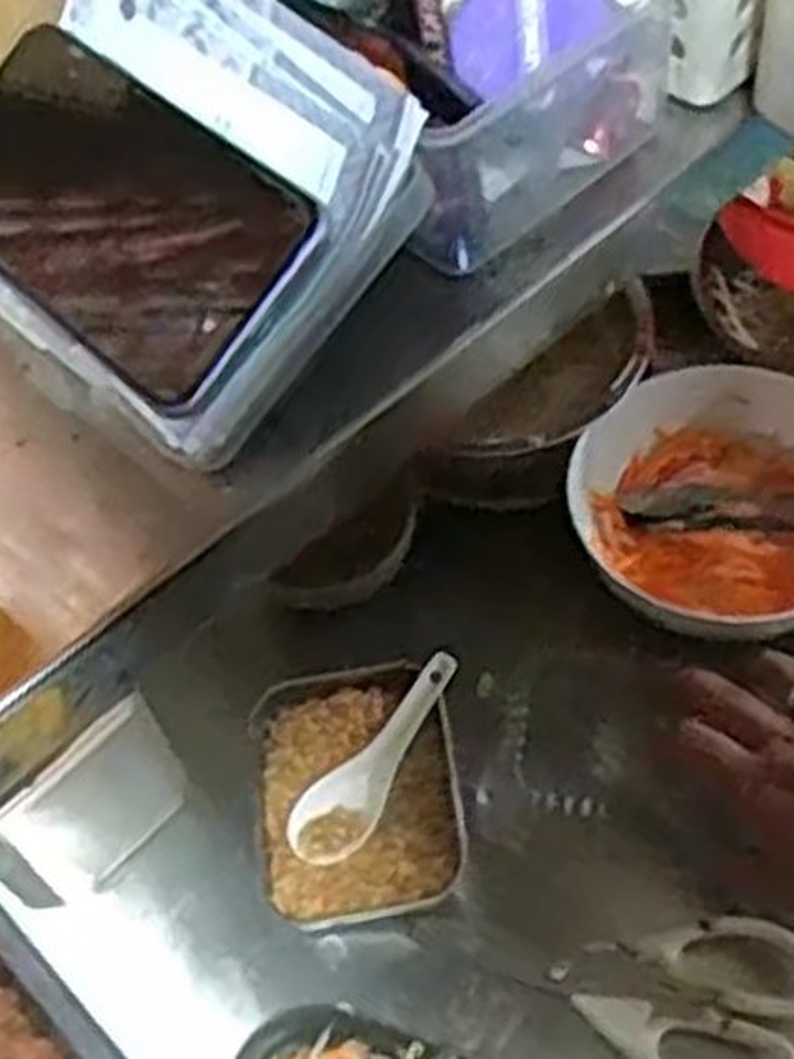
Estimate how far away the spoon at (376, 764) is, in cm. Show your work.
Opposite edges: (458, 665), (288, 844)
True size across the line of sight ~ 13.1 cm
Size in pixels = sqrt((458 - 288)**2 + (844 - 665)**2) = 247 px
Focal length ~ 1300 px
Distance from the camera = focal length * true size / size in pixels = 1300 * 13.1 / 247 = 68.9 cm
